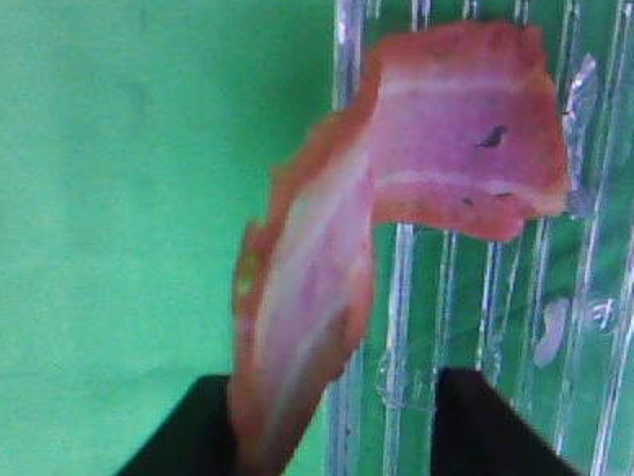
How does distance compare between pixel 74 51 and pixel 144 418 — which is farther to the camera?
pixel 144 418

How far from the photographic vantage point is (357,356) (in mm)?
208

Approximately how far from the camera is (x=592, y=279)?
197 mm

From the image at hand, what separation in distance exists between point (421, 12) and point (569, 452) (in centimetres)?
12.3

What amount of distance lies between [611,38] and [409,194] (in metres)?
0.056

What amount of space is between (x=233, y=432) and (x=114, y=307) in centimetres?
10.9

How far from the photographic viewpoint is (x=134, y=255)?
0.199 metres

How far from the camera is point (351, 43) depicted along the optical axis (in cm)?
17.7

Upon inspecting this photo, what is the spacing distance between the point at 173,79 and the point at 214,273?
0.049m

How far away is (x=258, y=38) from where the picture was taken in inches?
7.01

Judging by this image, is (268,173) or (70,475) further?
(70,475)

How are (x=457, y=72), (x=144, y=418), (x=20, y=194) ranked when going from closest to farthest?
(x=457, y=72)
(x=20, y=194)
(x=144, y=418)

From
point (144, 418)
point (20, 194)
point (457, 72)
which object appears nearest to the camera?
point (457, 72)

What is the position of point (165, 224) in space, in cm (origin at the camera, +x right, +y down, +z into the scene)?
(-3.7, -0.3, 19.6)

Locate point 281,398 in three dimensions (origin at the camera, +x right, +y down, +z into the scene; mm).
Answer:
(-5, 21, 106)

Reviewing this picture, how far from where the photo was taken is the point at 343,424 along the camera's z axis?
21.5 centimetres

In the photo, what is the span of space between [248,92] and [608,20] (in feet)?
0.265

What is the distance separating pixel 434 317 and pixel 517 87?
0.061 m

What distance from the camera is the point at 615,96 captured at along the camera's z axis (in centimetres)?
18.0

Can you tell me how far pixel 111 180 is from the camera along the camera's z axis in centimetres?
19.2

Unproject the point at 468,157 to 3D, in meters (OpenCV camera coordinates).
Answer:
(0.035, -0.018, 0.183)

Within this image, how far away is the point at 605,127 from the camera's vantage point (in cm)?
18.2

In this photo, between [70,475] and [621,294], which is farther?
[70,475]
